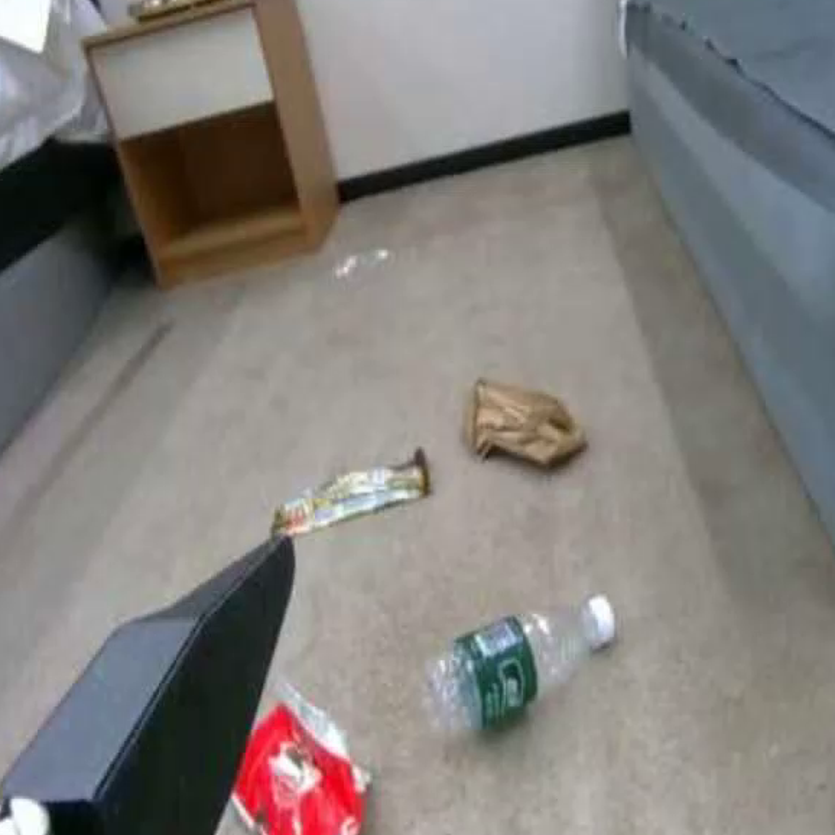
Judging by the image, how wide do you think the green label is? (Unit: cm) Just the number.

5.1

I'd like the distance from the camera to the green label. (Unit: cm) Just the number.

59.0

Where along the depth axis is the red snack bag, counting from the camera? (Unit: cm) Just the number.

55.9

